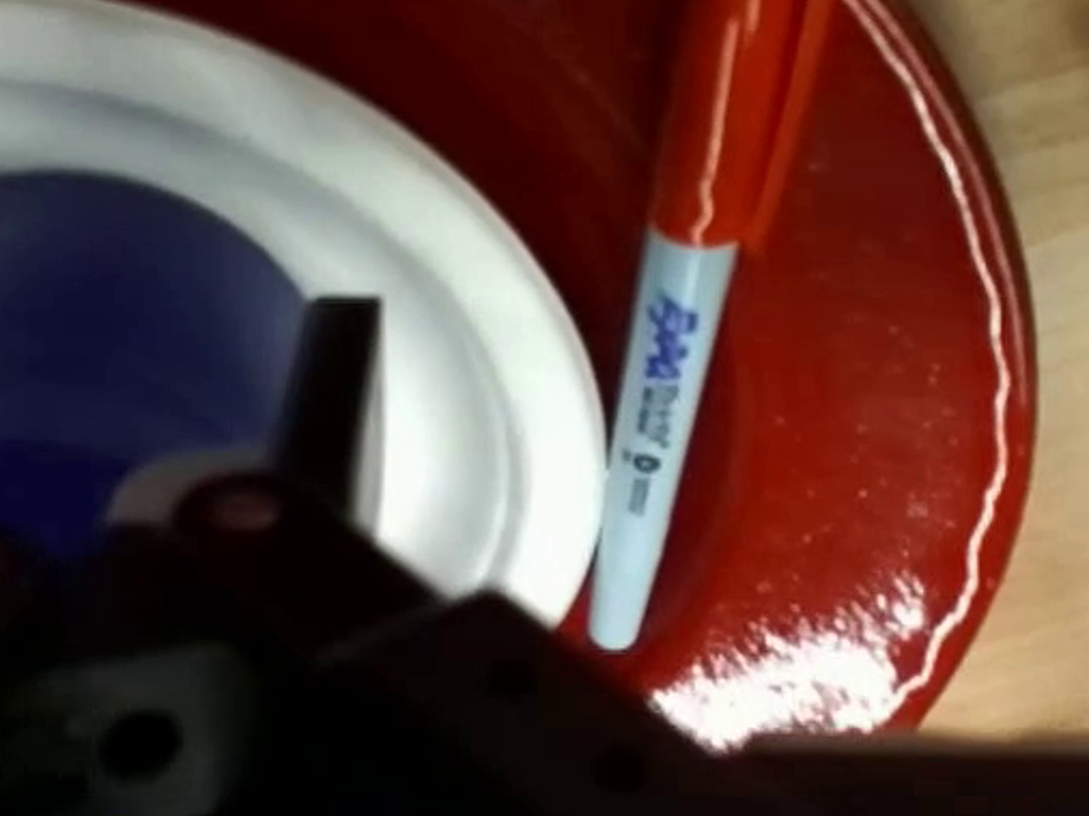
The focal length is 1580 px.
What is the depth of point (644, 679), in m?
0.23
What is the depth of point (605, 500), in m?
0.21
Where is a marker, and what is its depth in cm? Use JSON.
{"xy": [758, 3], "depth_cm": 15.3}
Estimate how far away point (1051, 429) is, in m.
0.23
